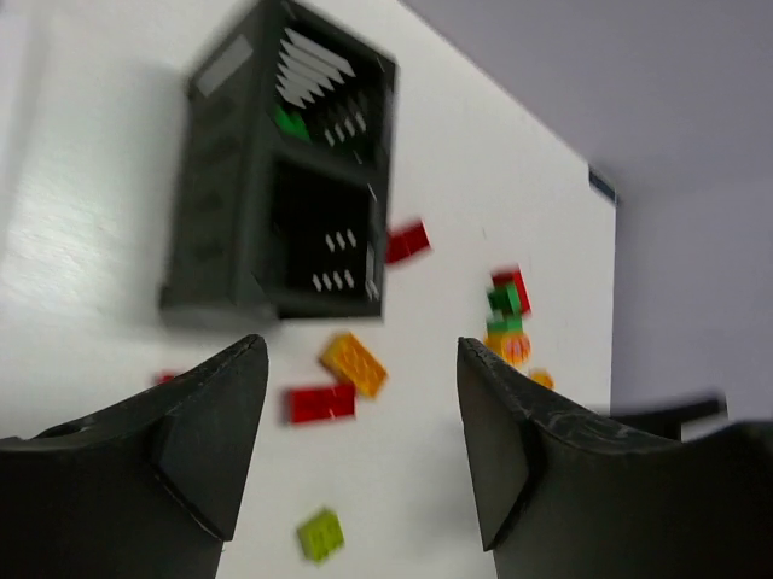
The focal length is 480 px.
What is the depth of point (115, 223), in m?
0.330
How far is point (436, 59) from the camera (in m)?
0.570
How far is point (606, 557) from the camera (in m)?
0.058
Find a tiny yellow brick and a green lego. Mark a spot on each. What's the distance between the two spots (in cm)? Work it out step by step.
Tiny yellow brick: at (347, 358), depth ≈ 42.8 cm
Green lego: at (320, 536), depth ≈ 40.0 cm
Difference in the image plane ≈ 14.9 cm
Depth difference = 42.8 − 40.0 = 2.8 cm
Straight-line distance = √(difference in the image plane² + depth difference²) = √(14.9² + 2.8²) = 15.2 cm
